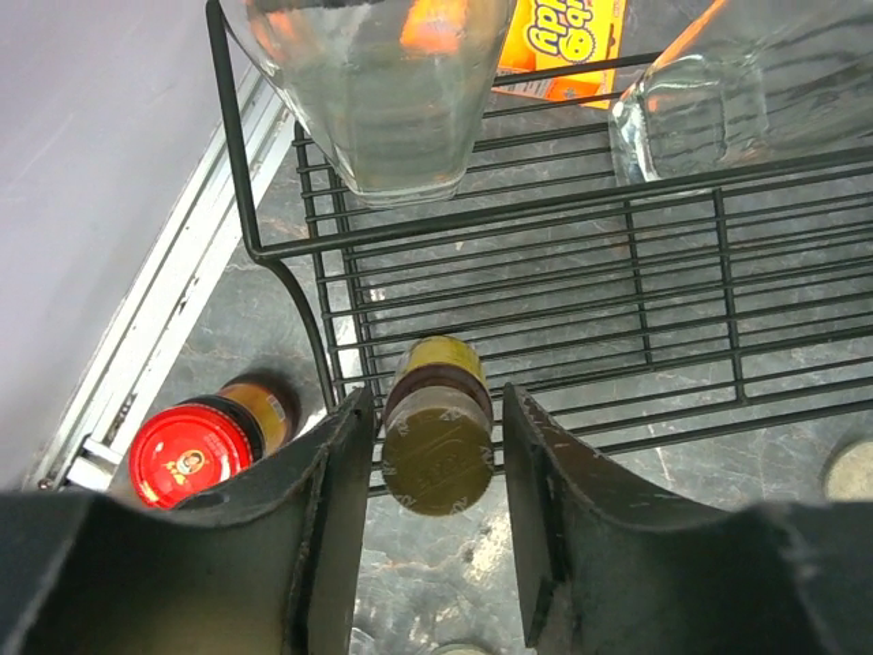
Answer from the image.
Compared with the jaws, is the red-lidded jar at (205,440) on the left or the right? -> Left, no doubt.
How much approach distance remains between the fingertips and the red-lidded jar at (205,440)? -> Approx. 5.9 centimetres.
